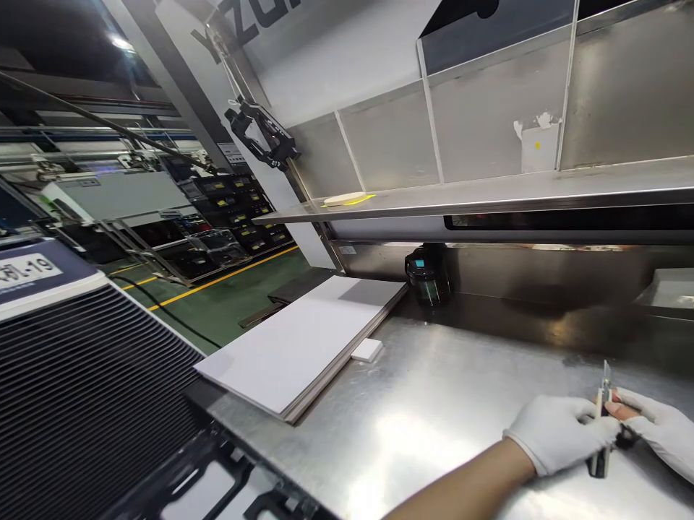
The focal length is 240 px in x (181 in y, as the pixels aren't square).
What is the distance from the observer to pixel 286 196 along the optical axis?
83.5 centimetres

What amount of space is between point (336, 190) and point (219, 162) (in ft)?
14.63

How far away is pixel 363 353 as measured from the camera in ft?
1.78

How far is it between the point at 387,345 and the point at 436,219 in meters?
0.44

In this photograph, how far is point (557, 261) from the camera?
46.5 centimetres

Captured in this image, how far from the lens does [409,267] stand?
60.5cm

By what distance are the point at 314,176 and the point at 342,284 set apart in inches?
18.10

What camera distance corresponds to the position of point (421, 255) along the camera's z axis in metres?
0.59

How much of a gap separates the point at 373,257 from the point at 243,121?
58.3 cm

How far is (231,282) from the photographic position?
13.223 ft

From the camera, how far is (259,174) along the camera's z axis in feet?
2.92

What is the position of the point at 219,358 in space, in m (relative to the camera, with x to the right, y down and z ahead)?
(-0.299, 0.321, 0.684)

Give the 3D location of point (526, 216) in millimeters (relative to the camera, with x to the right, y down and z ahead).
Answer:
(725, -238, 816)

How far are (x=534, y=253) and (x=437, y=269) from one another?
0.825 ft

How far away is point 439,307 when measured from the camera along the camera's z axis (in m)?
0.68

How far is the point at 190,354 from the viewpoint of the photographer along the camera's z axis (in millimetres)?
705

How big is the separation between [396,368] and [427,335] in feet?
0.40

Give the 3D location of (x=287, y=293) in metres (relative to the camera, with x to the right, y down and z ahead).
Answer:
(-0.454, 0.364, 2.119)
